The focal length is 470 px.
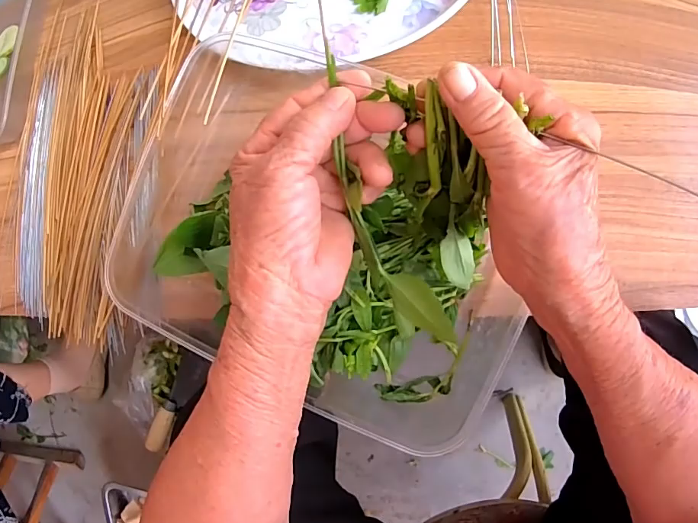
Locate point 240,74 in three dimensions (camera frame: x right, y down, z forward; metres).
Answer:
(-0.106, -0.186, 0.428)

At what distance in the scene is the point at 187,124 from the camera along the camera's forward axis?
0.43m

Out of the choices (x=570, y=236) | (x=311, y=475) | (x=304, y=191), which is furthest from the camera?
(x=311, y=475)

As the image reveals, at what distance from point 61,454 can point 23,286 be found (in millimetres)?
564

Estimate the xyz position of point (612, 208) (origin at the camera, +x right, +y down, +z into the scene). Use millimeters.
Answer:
(249, -52, 392)

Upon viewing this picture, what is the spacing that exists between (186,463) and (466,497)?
2.081ft

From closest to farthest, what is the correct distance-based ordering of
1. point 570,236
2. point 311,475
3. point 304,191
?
1. point 570,236
2. point 304,191
3. point 311,475

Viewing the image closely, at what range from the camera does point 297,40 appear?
1.429ft

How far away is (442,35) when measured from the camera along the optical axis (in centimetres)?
41.8

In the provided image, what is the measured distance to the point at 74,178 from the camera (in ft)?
1.54

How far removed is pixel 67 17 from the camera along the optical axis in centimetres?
48.7

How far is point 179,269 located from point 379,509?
1.878 ft

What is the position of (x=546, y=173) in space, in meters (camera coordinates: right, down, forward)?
(0.081, -0.037, 0.179)

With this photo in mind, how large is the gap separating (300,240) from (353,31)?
0.30 m

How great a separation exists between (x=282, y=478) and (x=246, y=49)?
0.36m

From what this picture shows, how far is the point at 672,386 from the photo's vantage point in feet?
0.63

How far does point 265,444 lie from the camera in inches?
9.24

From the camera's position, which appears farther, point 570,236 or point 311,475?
point 311,475

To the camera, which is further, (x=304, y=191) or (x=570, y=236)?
(x=304, y=191)

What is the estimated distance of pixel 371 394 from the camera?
40.8 centimetres

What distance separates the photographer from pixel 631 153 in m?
0.39

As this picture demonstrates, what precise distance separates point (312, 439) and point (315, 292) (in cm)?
19.8
